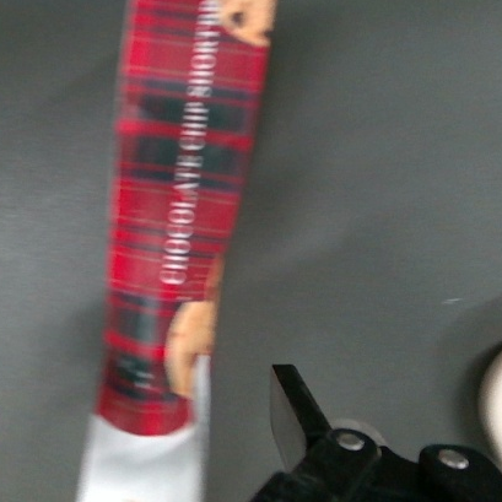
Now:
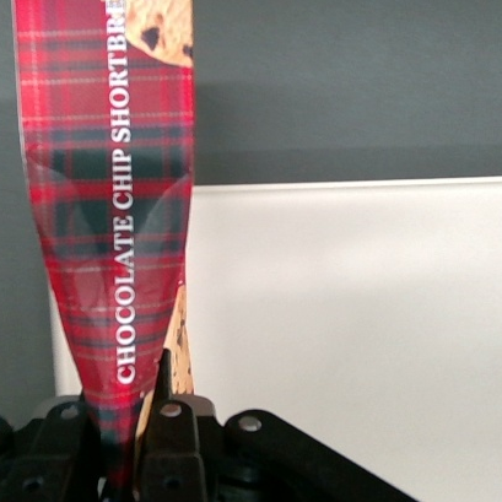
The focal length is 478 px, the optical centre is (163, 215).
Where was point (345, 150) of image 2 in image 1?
out of view
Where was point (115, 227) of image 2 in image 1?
moved
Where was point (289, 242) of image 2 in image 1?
out of view
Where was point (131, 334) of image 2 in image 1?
moved
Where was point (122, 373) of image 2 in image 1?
moved
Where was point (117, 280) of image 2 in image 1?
moved
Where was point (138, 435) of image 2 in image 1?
on the gripper
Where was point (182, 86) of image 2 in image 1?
moved
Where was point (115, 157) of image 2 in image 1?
moved
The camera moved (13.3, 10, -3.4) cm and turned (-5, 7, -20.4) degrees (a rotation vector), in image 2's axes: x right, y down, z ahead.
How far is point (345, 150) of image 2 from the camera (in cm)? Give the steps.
Same point in image 1: out of view, so can't triangulate
Depth ≈ 29.9 cm
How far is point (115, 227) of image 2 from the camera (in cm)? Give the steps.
Same point in image 1: it moved, so can't triangulate
Depth ≈ 10.4 cm
